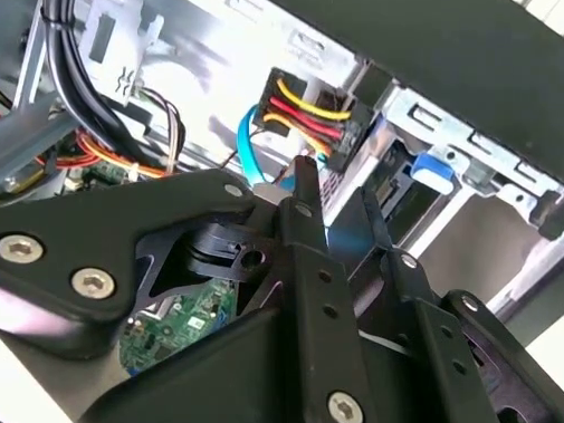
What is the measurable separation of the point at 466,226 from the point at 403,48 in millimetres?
167

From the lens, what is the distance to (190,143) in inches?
13.52

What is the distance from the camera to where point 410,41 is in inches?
5.32

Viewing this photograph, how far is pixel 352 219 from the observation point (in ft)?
0.49

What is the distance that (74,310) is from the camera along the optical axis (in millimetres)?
64

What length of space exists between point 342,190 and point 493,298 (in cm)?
8.2

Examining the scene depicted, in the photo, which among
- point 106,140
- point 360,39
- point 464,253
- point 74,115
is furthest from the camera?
point 464,253

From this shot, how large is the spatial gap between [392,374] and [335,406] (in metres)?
0.03

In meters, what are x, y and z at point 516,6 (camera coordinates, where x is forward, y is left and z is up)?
(0.129, -0.070, 0.061)

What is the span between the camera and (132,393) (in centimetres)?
6.0

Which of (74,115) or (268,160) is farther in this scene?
(268,160)

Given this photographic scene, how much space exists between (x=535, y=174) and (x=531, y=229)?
5.0 cm

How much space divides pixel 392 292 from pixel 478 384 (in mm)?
33

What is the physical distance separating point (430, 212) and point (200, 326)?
28.5cm

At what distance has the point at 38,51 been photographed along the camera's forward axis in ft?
0.68

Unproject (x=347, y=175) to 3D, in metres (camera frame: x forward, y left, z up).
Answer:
(0.199, -0.030, 0.016)

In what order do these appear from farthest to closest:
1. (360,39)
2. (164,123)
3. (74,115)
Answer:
1. (164,123)
2. (74,115)
3. (360,39)

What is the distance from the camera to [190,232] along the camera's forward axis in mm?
103

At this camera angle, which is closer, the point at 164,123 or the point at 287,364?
the point at 287,364

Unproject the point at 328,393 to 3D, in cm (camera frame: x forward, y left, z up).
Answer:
(6.4, -0.7, -2.7)

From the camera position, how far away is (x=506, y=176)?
0.17 m

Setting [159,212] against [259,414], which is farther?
[159,212]

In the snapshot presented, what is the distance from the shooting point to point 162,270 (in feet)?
0.34
